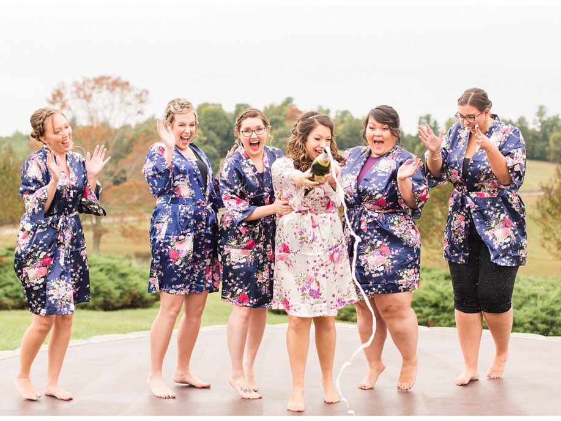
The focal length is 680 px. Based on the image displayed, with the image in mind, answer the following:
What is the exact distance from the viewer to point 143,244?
1427cm

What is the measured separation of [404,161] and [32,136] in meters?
2.32

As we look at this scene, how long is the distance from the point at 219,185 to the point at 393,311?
4.45 feet

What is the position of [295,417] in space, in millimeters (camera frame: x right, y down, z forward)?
(86, 1160, 3828)

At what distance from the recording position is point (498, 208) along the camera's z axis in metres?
4.57

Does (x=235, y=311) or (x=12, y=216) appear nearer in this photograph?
(x=235, y=311)

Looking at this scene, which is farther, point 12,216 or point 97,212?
point 12,216

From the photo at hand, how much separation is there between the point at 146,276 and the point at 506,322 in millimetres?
7345

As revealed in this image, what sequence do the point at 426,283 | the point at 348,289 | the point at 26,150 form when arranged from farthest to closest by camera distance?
the point at 26,150, the point at 426,283, the point at 348,289

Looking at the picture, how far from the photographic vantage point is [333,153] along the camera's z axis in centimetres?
414

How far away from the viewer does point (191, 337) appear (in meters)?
4.52

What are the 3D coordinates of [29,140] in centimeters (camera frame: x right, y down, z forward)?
(-543, -152, 1478)

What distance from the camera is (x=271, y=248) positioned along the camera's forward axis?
4.32 m

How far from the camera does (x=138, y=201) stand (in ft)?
44.2

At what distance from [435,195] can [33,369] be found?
21.8 feet

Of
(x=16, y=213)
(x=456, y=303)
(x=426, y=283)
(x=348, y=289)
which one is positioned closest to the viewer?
(x=348, y=289)

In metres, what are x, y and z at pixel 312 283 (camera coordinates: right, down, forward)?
(0.19, 0.43, 3.97)

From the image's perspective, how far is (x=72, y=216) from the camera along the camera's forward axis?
431cm

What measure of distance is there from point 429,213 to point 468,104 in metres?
5.85

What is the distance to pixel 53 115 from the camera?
13.8 ft

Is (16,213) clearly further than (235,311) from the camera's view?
Yes

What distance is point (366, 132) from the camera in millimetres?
4396

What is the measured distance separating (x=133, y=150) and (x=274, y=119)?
2854mm
